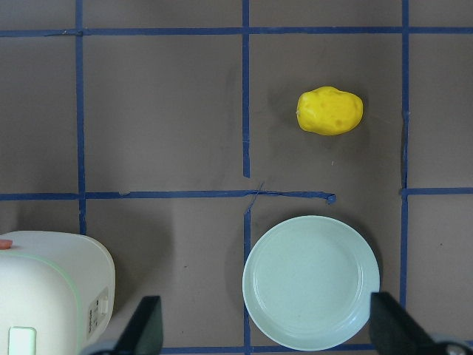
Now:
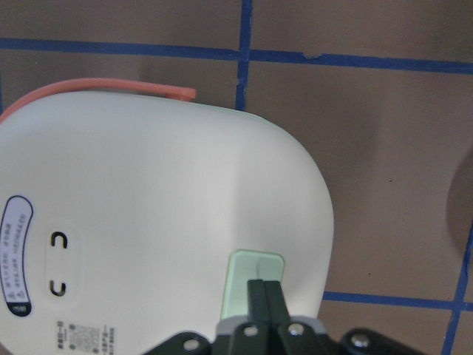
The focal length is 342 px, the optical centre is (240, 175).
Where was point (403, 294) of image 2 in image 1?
[209, 344]
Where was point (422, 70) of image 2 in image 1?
[192, 197]
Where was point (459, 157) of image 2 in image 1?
[226, 247]
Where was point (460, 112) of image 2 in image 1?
[220, 219]
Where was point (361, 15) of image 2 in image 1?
[150, 168]
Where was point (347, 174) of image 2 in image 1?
[157, 265]
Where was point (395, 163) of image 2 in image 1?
[186, 255]
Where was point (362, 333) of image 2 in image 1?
on the gripper
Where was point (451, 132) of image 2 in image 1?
[218, 232]
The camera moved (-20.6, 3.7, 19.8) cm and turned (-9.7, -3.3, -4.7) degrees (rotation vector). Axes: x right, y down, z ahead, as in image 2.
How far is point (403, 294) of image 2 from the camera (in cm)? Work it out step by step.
Match in image 1: (209, 344)
Lens distortion: small
With the camera's turn undone = (209, 344) rotated by (9.7, 3.3, 4.7) degrees = (220, 274)
Disparity in x = 220 - 403 = -183 px
Pixels from centre = 220 - 240 = -20 px
Depth = (focal length · move right - pixels from centre · move ahead) / disparity = (342 · (-20.6) - (-20) · 19.8) / (-183) = (-7045.2 - (-396)) / (-183) = -6649.2 / (-183) = 36.3 cm
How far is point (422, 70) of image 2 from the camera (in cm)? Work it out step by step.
Match in image 1: (192, 197)
Lens distortion: small
With the camera's turn undone = (192, 197) rotated by (9.7, 3.3, 4.7) degrees = (213, 136)
Disparity in x = 213 - 422 = -209 px
Pixels from centre = 213 - 240 = -27 px
Depth = (focal length · move right - pixels from centre · move ahead) / disparity = (342 · (-20.6) - (-27) · 19.8) / (-209) = (-7045.2 - (-534.6)) / (-209) = -6510.6 / (-209) = 31.2 cm
